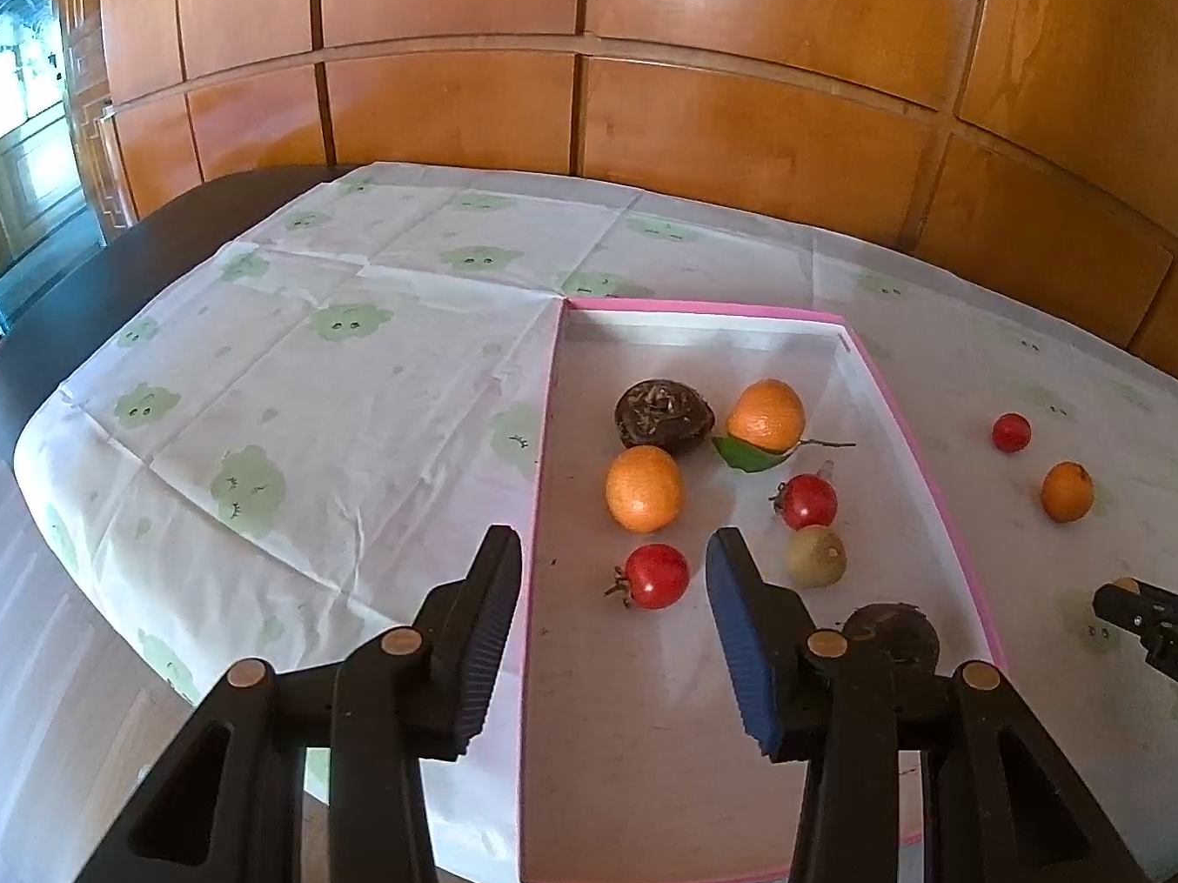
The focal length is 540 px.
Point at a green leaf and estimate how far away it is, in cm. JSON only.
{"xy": [738, 453], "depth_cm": 26.0}
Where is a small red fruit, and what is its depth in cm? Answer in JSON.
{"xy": [651, 579], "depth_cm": 19.7}
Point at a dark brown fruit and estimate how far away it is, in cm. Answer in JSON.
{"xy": [665, 414], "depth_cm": 25.8}
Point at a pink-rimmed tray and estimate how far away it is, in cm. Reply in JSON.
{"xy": [646, 787], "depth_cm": 15.4}
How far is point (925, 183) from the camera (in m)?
0.465
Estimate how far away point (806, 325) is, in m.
0.333
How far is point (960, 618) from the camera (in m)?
0.189
